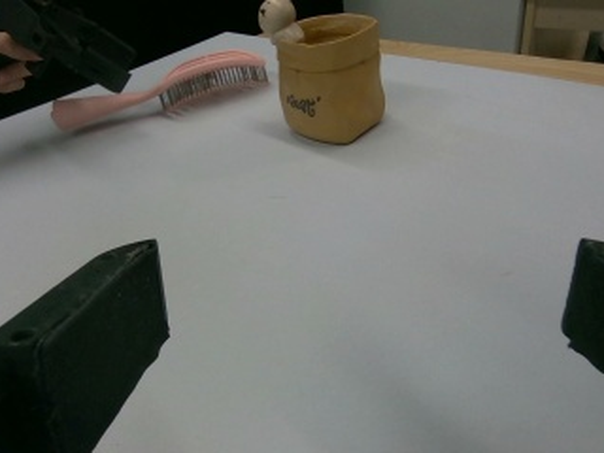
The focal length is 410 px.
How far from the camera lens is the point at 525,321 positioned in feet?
0.551

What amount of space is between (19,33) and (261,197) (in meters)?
0.261

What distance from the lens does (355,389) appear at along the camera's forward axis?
162 millimetres

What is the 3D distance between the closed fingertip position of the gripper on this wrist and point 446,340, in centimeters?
8.4

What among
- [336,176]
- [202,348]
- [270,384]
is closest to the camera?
[270,384]

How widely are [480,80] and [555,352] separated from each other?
279mm

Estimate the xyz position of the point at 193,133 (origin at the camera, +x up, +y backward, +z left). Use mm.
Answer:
(87, -388, 100)

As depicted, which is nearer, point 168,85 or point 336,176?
point 336,176

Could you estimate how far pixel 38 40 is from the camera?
360mm

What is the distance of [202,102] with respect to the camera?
17.51 inches

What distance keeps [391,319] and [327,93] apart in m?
0.173

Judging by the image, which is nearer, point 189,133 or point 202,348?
point 202,348

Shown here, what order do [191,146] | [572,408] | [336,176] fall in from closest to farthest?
[572,408], [336,176], [191,146]

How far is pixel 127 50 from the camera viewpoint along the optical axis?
0.452 metres

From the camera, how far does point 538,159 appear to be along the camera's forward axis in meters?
0.253

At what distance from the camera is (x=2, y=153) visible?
1.430ft

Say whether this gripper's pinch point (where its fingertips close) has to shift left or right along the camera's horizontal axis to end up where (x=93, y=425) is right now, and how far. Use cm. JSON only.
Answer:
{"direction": "left", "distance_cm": 4.9}

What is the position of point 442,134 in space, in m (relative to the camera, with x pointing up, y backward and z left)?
(0.068, -0.299, -0.105)

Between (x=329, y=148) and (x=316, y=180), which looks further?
(x=329, y=148)

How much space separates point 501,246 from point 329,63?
0.162 m

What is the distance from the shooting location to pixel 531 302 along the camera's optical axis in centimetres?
17.4

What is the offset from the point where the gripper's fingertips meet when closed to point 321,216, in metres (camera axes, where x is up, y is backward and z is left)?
(0.015, -0.141, 0.003)

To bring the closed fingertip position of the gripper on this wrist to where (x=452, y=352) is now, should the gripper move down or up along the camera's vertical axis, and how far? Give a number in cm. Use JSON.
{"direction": "down", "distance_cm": 4.3}

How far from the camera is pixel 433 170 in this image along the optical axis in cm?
26.6

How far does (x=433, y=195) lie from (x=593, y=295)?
169 mm

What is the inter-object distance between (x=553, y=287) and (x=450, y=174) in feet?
0.339

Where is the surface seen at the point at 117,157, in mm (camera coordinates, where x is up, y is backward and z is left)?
(62, -377, 165)
